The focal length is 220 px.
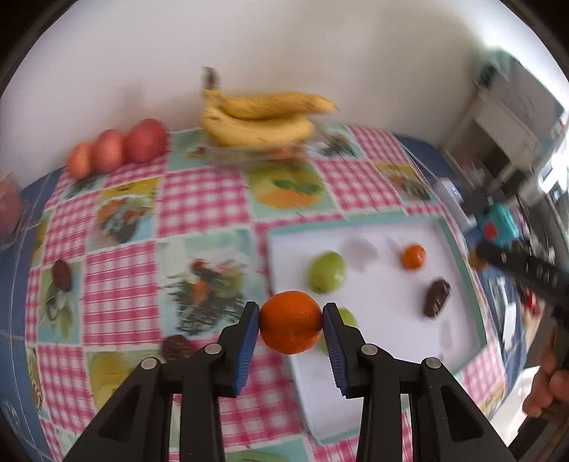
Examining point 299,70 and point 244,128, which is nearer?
point 244,128

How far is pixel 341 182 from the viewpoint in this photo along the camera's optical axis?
1.028 feet

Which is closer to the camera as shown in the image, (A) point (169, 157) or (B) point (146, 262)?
(B) point (146, 262)

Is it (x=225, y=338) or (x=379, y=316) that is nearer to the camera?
(x=225, y=338)

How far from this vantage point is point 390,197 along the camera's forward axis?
31.4cm

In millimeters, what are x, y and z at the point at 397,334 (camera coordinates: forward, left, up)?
(220, -128, -99)

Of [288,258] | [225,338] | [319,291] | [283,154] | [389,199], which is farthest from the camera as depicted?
[389,199]

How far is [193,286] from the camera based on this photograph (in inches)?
8.48

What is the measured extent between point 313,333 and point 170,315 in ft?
0.52

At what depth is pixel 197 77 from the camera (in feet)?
0.85

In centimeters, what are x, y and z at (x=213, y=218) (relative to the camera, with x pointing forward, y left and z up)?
(25.0, 8.9, 3.8)

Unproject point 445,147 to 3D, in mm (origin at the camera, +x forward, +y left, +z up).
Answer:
(491, -489, 319)

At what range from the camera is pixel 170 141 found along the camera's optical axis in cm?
31.7

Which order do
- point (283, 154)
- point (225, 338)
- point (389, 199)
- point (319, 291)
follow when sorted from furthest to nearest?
point (389, 199)
point (283, 154)
point (319, 291)
point (225, 338)

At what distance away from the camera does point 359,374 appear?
6.4cm

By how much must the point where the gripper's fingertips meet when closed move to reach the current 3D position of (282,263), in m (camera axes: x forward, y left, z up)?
(0.108, 0.005, 0.020)

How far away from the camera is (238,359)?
6.9 centimetres

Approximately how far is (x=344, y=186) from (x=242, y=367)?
0.960 ft

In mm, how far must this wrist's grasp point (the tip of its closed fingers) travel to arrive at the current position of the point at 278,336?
22

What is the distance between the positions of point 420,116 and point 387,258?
44.4 cm

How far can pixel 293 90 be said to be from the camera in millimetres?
329

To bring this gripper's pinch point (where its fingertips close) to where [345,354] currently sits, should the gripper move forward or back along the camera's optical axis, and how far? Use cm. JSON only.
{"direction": "back", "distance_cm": 5.9}

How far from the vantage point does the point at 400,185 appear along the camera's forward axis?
0.34 metres

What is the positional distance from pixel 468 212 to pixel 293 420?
1.456ft

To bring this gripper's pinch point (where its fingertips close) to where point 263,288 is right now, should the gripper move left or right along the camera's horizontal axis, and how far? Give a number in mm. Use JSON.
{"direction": "left", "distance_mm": 26}

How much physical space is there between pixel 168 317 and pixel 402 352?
0.26 m

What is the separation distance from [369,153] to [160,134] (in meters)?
0.38
